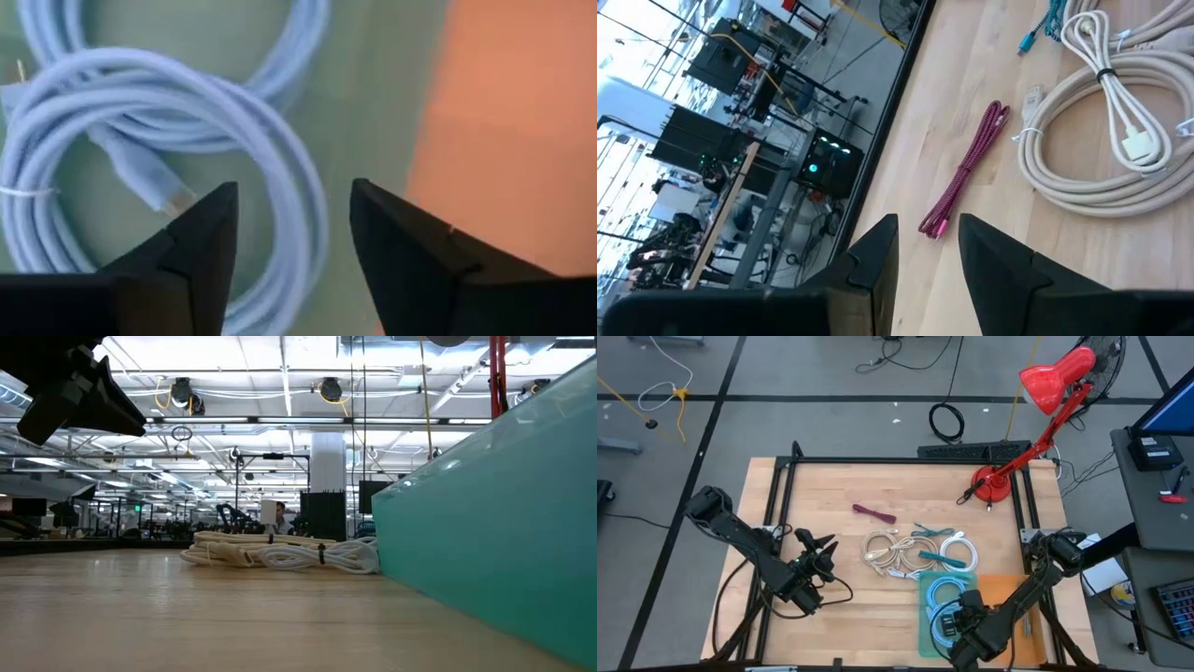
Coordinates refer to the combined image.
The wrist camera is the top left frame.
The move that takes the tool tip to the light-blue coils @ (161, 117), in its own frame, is 54 millimetres left, 0 millimetres up and 67 millimetres forward.
